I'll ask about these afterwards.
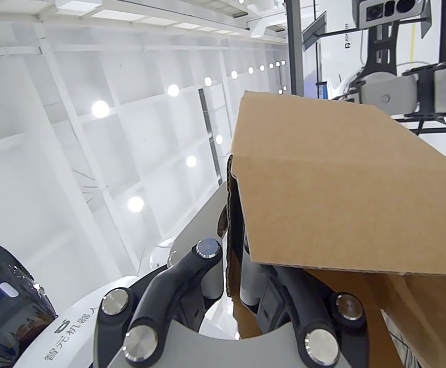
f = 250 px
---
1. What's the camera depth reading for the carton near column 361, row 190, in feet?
0.3 ft, roughly.
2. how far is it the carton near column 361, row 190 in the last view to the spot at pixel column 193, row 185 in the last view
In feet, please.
Close to 16.7 ft.
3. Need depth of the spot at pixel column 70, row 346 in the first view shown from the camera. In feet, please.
Roughly 0.9 ft.
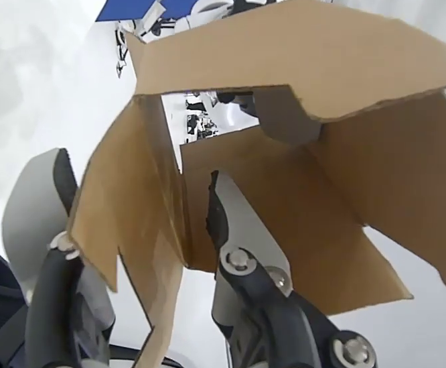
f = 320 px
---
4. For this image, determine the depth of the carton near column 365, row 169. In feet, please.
The carton near column 365, row 169 sits about 0.4 ft away.
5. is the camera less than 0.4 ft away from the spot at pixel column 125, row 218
yep
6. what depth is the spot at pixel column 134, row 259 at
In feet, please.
Close to 0.3 ft.
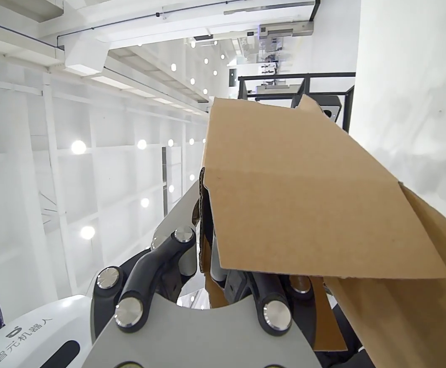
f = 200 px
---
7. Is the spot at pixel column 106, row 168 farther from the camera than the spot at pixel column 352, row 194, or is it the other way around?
The spot at pixel column 106, row 168 is more distant.
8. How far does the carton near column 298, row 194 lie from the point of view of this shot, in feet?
That's 0.3 ft.
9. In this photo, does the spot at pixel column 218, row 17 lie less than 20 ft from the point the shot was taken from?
yep
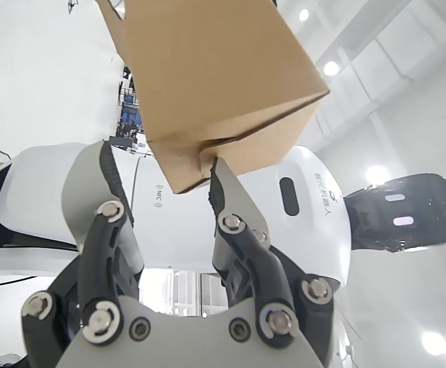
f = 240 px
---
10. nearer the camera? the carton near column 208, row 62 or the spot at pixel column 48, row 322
The spot at pixel column 48, row 322, by the look of it.
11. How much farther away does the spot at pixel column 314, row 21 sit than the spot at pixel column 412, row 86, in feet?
4.5 ft farther.
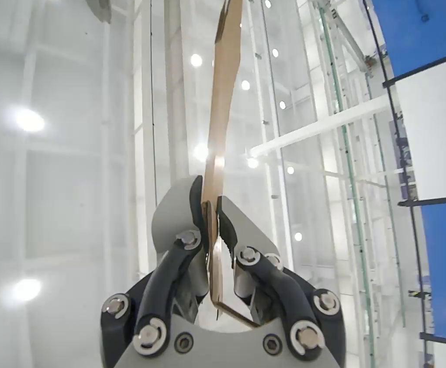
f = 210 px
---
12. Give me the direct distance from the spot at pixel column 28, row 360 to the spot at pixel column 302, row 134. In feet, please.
approx 17.7 ft
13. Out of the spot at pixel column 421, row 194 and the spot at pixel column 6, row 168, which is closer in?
The spot at pixel column 421, row 194 sits closer.
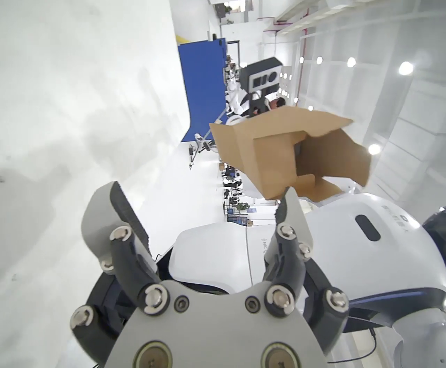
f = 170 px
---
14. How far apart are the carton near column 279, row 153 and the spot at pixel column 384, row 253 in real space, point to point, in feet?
They're about 1.1 ft apart.
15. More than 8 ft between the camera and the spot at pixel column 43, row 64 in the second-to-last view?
yep
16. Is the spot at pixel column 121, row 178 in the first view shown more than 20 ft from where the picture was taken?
nope
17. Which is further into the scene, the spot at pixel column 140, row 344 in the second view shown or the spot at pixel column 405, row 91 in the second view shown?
The more distant is the spot at pixel column 140, row 344 in the second view shown.
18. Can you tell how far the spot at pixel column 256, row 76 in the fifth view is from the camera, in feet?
It's about 17.1 ft away.
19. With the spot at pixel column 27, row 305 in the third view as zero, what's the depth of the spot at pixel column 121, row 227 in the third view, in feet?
The spot at pixel column 121, row 227 in the third view is farther by 4.9 ft.
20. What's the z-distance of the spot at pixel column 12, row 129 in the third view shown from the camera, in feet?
Around 8.1 ft.
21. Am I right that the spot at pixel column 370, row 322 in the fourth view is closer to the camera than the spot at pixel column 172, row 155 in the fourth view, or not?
nope
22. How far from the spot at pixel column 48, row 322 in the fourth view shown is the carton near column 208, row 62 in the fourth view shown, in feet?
They're about 0.4 ft apart.
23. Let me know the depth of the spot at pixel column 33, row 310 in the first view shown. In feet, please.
It's about 1.5 ft away.
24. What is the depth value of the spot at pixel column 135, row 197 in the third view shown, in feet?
It's 14.7 ft away.
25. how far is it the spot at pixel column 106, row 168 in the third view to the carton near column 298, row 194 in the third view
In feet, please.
About 14.6 ft.
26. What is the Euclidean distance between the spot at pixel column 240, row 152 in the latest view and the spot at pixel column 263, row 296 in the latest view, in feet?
It comes to 0.6 ft.
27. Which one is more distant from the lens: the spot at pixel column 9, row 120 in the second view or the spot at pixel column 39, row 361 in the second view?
The spot at pixel column 9, row 120 in the second view is more distant.
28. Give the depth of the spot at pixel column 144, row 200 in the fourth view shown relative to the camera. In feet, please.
Roughly 1.2 ft from the viewpoint.
